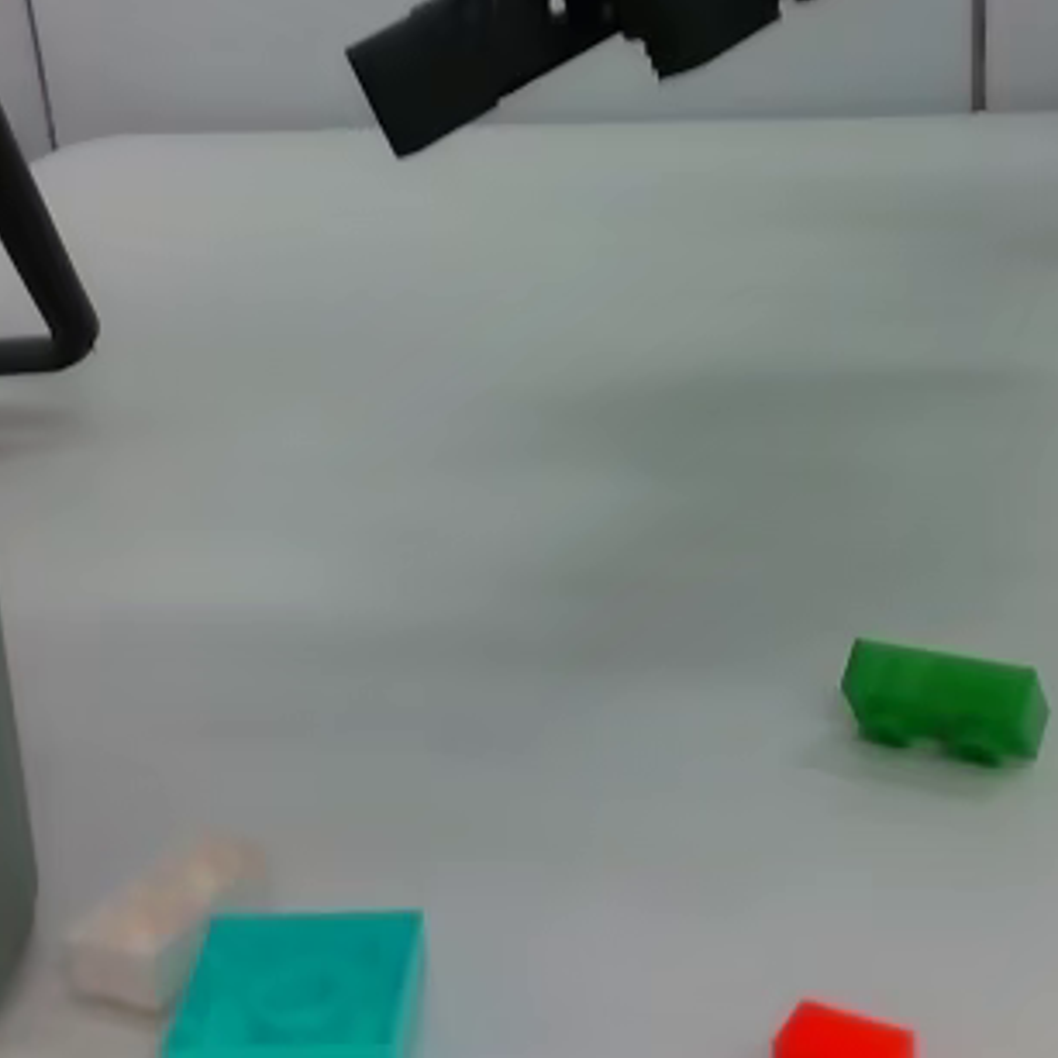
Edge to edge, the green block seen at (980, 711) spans 15 millimetres.
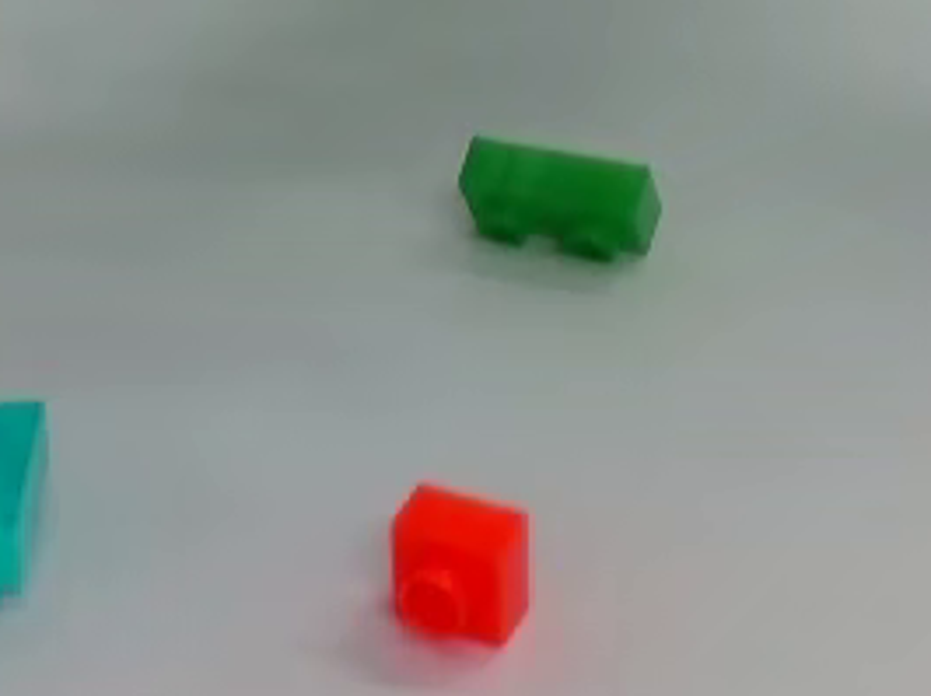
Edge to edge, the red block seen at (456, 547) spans 17 millimetres.
